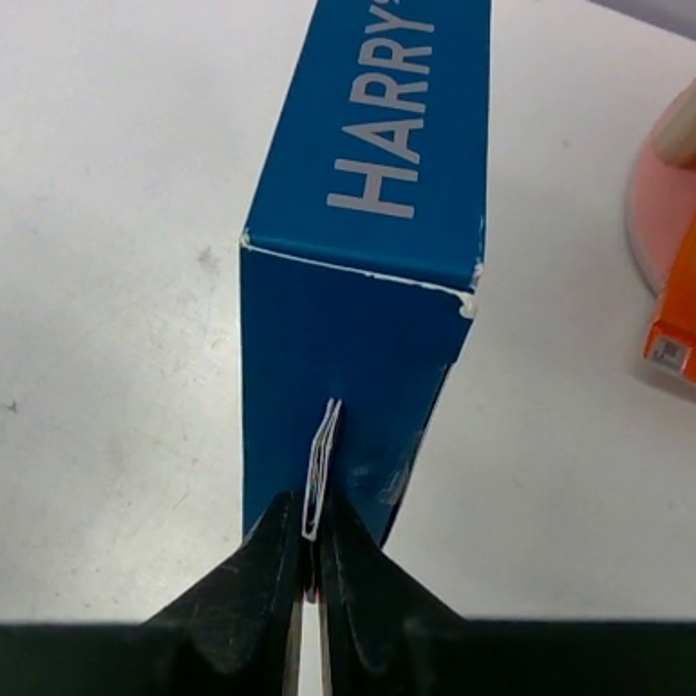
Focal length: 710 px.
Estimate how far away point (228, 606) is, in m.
0.083
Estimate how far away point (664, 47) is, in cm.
44.4
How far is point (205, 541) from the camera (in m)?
0.468
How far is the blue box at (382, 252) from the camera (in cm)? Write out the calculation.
True span ≈ 3.3 cm
Edge pixels: (241, 247), (481, 257)
Span in pixels = √((481 − 241)² + (257 − 247)²) = 240 px
Distance = focal length × true span / span in pixels = 710 × 3.3 / 240 = 9.8 cm
